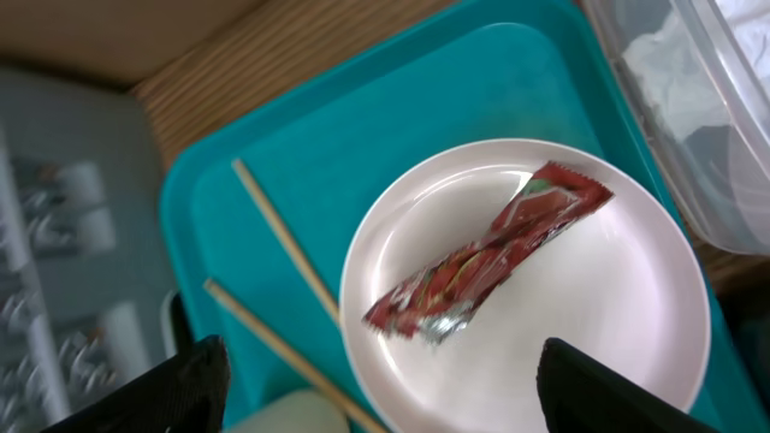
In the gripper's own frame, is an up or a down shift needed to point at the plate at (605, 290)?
You'd move down.
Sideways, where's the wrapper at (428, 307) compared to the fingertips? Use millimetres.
I'd say 24 millimetres right.
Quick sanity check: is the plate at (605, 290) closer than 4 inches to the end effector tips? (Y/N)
N
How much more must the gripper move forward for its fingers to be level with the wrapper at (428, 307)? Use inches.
I'd say 3.8 inches.
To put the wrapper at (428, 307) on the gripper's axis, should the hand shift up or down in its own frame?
Move the gripper down.
